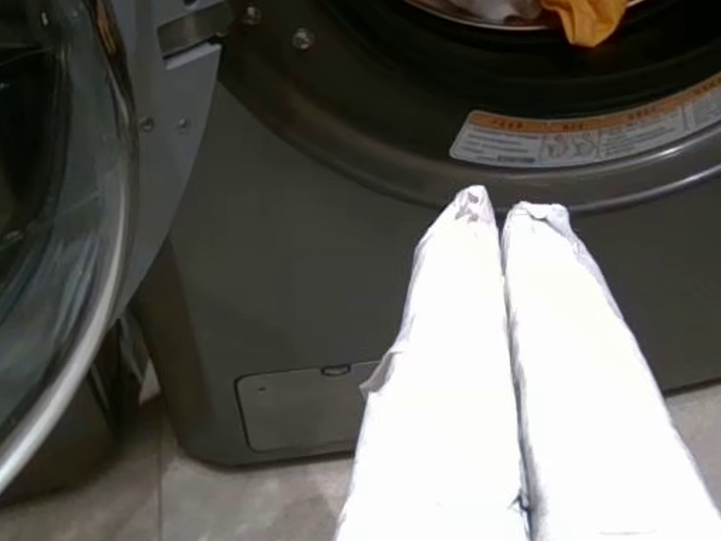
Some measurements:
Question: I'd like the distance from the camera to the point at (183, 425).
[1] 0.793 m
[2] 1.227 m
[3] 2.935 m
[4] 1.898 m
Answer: 1

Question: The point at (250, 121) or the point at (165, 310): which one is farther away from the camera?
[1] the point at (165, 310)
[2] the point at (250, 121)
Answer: 1

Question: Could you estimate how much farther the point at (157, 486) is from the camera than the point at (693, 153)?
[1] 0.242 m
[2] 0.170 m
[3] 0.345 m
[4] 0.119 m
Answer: 2

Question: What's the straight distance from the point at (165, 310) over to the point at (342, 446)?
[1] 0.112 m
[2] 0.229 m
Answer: 2

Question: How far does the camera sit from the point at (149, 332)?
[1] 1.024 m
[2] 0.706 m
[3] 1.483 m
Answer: 2

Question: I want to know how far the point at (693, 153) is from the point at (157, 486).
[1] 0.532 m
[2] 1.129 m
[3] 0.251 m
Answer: 1

